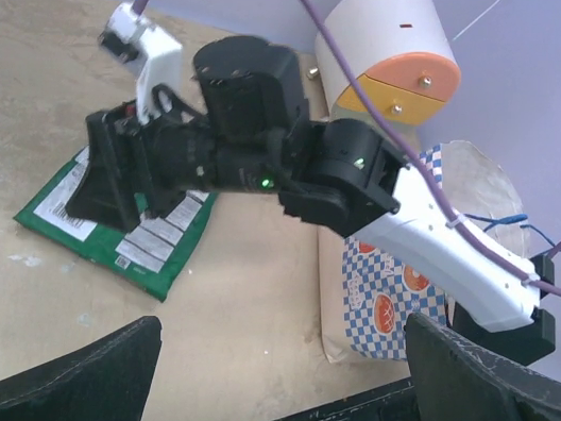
How far ahead of the fingertips is the green packet, measured along the gripper's pointing direction? Round it. Say it as you would aloud. Twenty-seven centimetres
